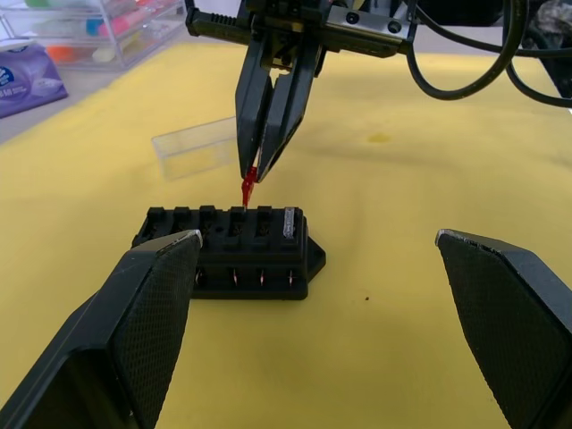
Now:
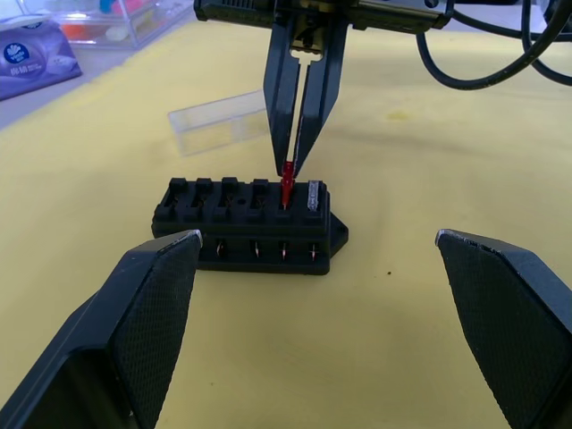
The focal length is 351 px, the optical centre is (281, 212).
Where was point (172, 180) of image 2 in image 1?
[151, 209]
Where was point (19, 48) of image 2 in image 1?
[3, 72]
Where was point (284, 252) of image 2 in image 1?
[262, 278]
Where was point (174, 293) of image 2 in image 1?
on the gripper
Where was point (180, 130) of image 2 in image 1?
[163, 154]
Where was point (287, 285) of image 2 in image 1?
[265, 311]
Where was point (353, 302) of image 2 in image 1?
[330, 328]
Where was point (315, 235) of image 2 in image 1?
[291, 261]
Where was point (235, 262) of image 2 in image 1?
[214, 289]
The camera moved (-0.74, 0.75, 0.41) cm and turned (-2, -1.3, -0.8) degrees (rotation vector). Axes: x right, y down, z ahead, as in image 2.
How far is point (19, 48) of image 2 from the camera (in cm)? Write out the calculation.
Same point in image 1: (3, 72)
Lens distortion: small
Without the rotation = (3, 72) rotated by (2, 1.3, 0.8) degrees = (14, 56)
Disparity in y = 56 - 48 = 8 px, too small to triangulate
Depth ≈ 39.9 cm
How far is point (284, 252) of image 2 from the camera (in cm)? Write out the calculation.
Same point in image 1: (262, 278)
Lens distortion: small
Without the rotation = (262, 278) rotated by (2, 1.3, 0.8) degrees = (269, 265)
Disparity in x = 269 - 284 = -15 px
Pixels from centre = 269 - 281 = -12 px
Depth = (focal length · move right - pixels from centre · move ahead) / disparity = (351 · (-0.74) - (-12) · 0.41) / (-15) = (-259.74 - (-4.92)) / (-15) = -254.82 / (-15) = 17.0 cm
